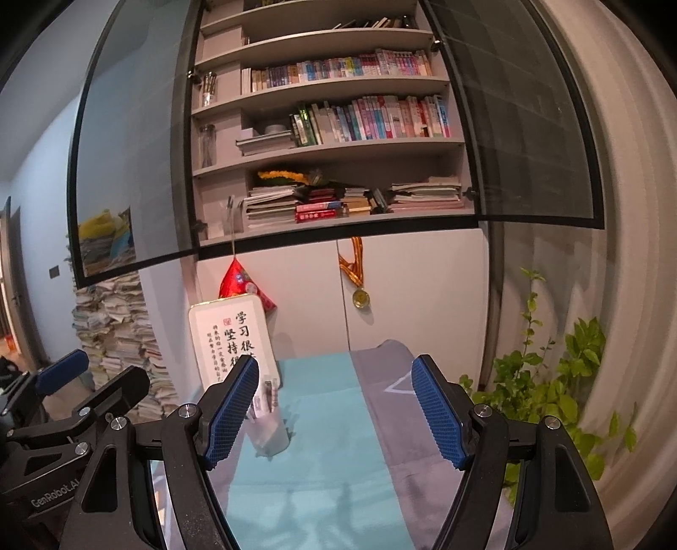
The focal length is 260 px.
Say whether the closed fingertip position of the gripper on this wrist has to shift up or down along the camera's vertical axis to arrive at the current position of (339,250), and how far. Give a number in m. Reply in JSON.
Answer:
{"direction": "up", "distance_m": 0.159}

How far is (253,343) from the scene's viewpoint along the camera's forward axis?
588 millimetres

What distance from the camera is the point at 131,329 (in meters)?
0.960

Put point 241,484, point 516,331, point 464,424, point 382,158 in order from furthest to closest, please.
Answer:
point 382,158 > point 516,331 > point 241,484 > point 464,424

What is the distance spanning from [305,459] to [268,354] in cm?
28.1

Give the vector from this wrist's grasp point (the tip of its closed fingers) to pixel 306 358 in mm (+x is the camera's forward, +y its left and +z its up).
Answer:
(593, 87, -162)

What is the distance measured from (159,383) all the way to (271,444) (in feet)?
3.375

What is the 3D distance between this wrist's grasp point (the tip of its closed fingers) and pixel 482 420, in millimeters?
77

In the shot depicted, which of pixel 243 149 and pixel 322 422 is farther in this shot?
pixel 243 149

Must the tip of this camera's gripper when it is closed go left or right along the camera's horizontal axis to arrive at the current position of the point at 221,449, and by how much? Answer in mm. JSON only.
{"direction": "left", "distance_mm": 40}

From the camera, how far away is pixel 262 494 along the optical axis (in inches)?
11.52

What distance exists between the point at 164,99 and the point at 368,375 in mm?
1168

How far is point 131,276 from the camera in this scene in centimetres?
88.1

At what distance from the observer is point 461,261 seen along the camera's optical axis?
82.9 cm

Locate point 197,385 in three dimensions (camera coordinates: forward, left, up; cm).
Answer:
(90.5, 56.7, -39.5)

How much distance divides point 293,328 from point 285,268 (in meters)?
0.209

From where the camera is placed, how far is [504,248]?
0.812 metres

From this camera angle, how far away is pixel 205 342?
21.92 inches

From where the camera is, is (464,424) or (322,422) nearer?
(464,424)

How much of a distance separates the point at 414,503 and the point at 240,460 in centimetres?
29.6

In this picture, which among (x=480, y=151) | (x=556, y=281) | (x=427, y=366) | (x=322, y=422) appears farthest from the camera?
(x=480, y=151)

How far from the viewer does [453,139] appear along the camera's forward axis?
0.750 m

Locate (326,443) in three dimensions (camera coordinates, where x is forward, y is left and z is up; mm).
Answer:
(403, 17, -273)

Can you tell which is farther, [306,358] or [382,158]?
[382,158]

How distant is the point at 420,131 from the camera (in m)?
0.859

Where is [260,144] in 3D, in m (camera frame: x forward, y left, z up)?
(0.782, 0.266, 0.506)

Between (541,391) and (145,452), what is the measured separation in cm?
78.3
